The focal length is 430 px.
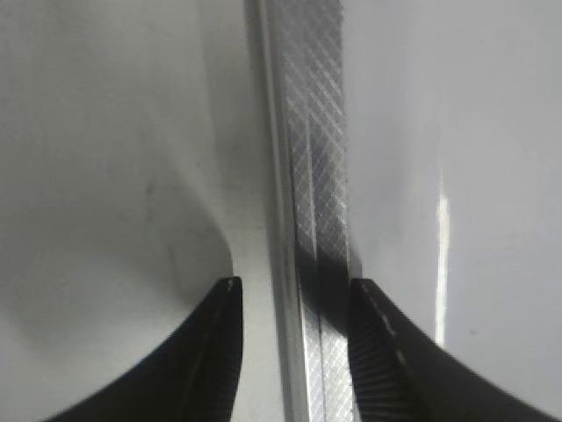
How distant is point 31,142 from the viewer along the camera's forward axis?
0.322 ft

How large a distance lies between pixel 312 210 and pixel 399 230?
0.038m

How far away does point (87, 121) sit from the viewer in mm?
99

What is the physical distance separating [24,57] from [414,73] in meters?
0.097

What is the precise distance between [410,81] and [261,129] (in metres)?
0.046

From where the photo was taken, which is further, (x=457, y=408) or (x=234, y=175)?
(x=234, y=175)

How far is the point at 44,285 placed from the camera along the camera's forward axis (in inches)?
4.23

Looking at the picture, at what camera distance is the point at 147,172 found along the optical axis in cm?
10.5

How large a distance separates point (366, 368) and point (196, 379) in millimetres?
42

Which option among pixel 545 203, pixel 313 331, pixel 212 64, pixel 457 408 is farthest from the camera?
pixel 545 203

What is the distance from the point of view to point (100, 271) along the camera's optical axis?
0.111m

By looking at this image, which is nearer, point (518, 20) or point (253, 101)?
point (253, 101)

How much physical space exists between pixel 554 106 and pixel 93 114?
0.139 meters

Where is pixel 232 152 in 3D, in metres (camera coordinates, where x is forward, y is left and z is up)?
(0.109, 0.012, 0.011)

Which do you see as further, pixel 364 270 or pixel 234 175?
pixel 364 270

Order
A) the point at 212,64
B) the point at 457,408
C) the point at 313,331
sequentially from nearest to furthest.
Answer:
the point at 457,408, the point at 212,64, the point at 313,331

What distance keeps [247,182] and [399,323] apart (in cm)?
5.0

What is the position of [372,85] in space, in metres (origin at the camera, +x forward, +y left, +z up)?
(0.118, -0.025, 0.030)

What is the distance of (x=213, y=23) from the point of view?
100mm

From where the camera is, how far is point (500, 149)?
0.139 metres

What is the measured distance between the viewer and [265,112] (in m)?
0.108

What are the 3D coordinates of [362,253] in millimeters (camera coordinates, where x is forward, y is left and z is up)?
(134, -25, -18)

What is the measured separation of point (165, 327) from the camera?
0.121 m
